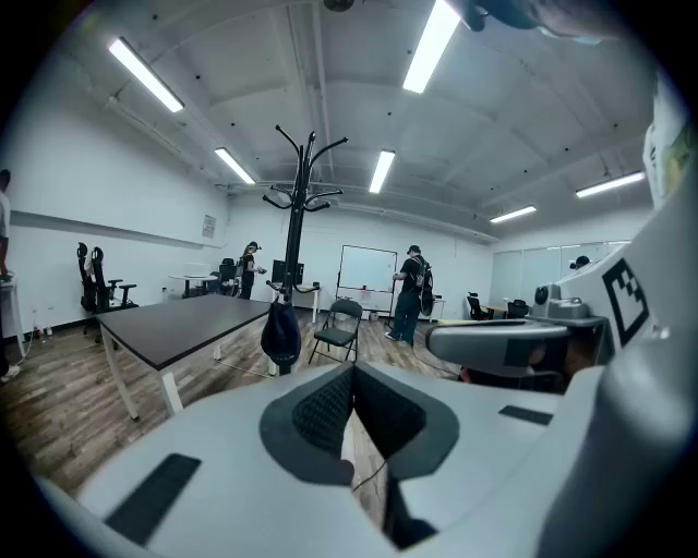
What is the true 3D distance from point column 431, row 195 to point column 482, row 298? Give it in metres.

3.31 metres

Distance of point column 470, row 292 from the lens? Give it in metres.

4.10 metres

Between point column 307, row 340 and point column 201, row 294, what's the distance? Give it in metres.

2.64 metres

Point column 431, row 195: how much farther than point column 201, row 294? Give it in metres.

0.86 metres

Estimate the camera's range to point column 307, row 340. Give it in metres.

2.49 metres

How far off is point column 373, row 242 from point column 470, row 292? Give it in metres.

3.15 metres

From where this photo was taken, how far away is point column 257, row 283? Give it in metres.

3.80 metres

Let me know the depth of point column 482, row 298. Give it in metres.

4.11 metres

